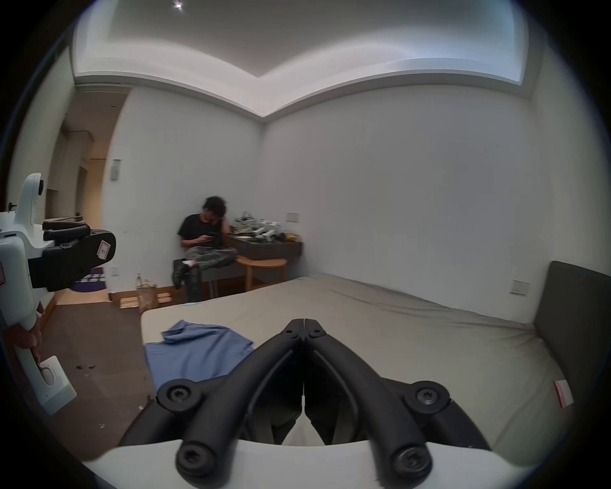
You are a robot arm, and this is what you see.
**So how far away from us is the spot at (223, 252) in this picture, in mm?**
1383 mm

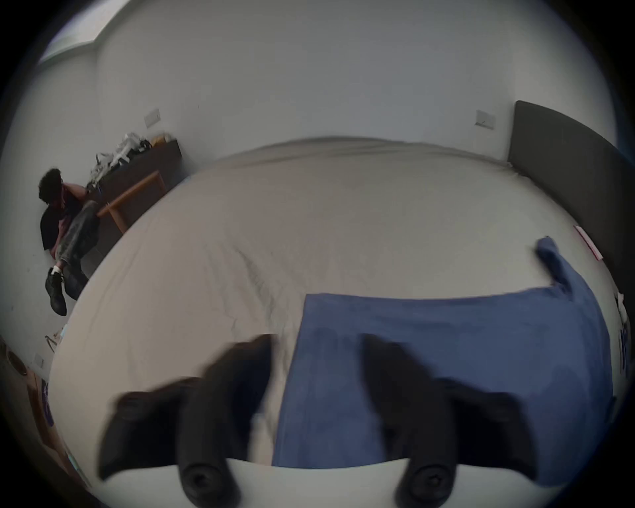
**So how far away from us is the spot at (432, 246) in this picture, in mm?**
249 mm

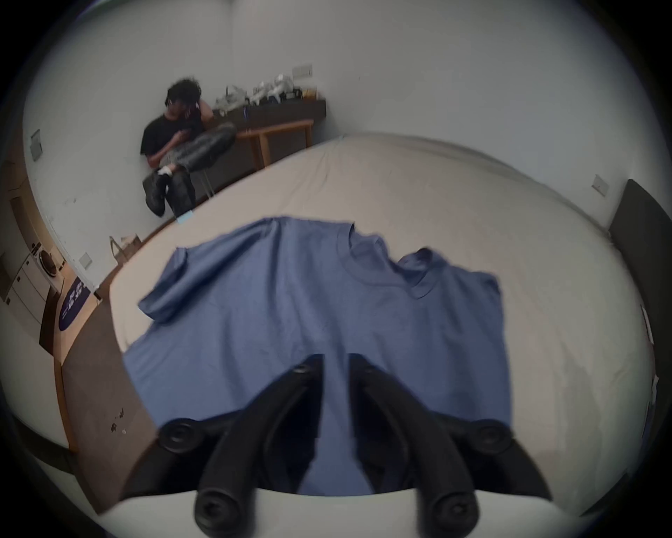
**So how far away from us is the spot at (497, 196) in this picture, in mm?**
457 mm

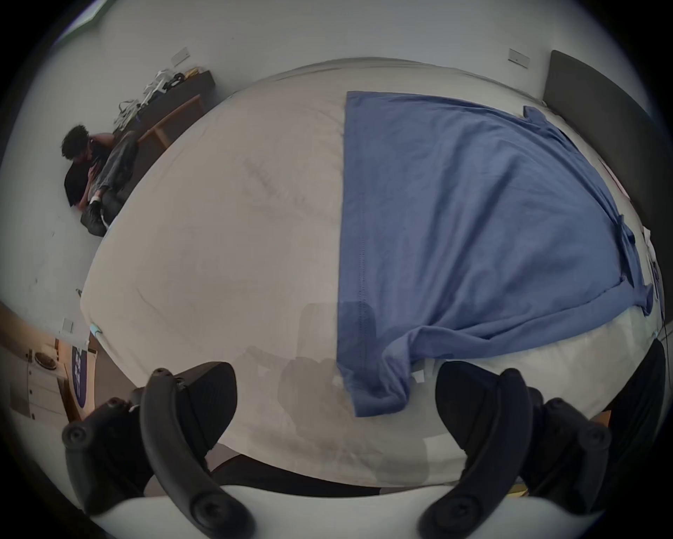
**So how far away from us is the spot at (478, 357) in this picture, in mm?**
107 mm

